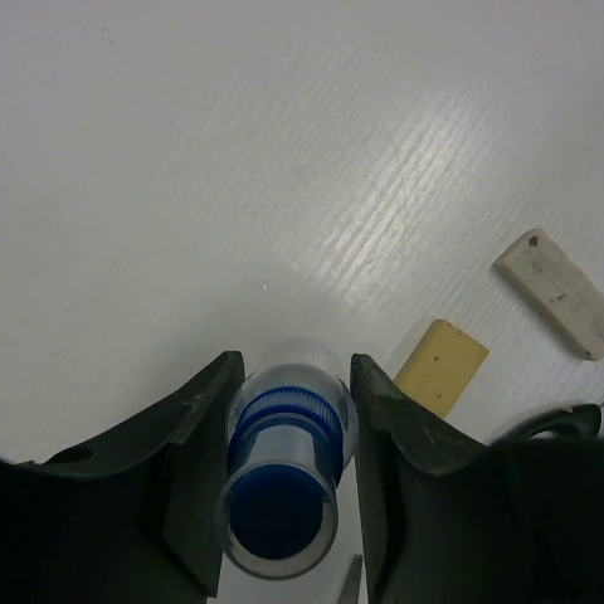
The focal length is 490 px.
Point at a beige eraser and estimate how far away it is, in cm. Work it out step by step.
Pixel: (535, 267)
Edge pixels: (541, 315), (584, 276)
Apparent size = √((584 - 541)² + (315 - 276)²) = 58 px
Physical size ≈ 2.2 cm
Depth = focal length × physical size / apparent size = 490 × 2.2 / 58 = 18.6 cm
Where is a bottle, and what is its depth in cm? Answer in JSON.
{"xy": [292, 422], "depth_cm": 10.5}
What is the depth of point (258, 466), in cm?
8.6
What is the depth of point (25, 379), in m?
0.191
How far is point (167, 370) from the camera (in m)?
0.192
